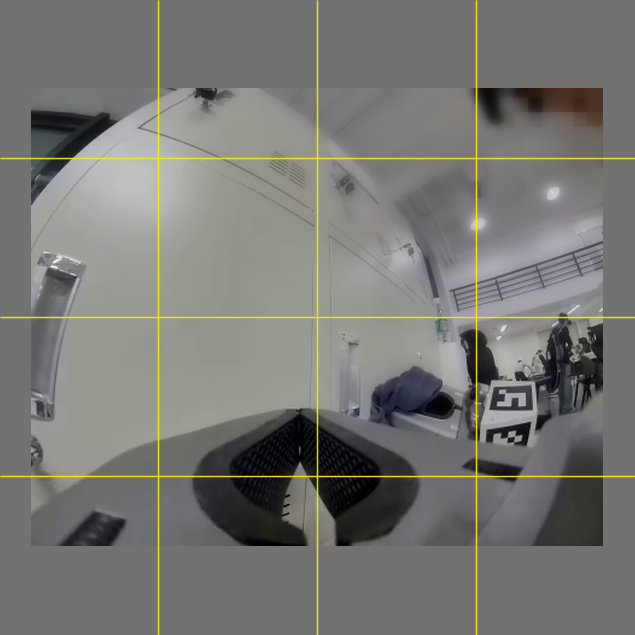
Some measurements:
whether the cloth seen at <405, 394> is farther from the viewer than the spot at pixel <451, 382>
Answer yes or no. no
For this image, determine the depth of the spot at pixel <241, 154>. about 182 mm
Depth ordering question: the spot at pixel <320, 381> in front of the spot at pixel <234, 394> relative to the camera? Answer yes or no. no
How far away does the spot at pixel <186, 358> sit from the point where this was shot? about 107 mm
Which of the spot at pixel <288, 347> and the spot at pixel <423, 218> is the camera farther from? the spot at pixel <423, 218>
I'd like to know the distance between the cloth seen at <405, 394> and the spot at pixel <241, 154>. about 381 mm
